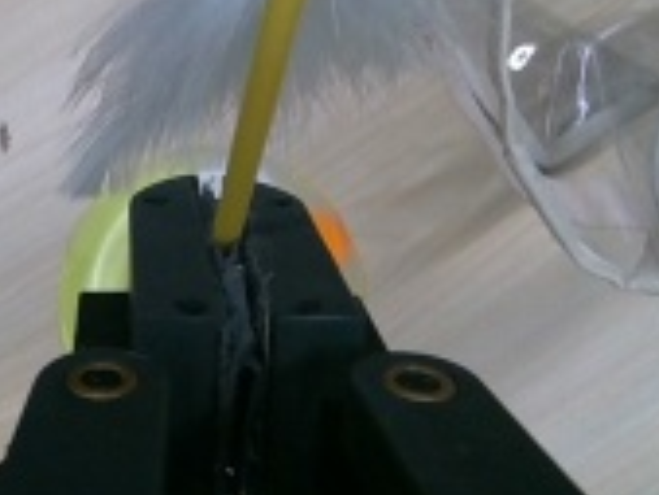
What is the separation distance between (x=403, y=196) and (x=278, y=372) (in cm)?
34.1

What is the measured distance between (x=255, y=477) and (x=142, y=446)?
0.027 m

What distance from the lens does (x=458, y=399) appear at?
7.7 cm

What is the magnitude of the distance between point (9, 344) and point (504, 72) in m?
0.260

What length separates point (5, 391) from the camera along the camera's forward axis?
0.394 meters

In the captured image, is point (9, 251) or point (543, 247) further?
point (543, 247)

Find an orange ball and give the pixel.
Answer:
(333, 243)

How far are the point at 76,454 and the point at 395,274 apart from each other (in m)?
0.359

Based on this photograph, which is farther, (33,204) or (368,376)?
(33,204)

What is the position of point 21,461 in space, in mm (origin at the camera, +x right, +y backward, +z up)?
(-23, -61, -16)

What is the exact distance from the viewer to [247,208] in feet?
0.397

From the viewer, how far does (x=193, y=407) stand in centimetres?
8.6

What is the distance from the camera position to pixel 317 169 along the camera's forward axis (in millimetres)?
419

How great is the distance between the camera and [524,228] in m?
0.428

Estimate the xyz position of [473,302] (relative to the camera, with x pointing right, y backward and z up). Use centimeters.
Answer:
(6.4, -42.2, -2.5)

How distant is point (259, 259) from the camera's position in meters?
0.100

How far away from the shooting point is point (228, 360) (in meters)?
0.090

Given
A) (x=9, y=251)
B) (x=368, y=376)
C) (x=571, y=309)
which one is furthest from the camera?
(x=571, y=309)
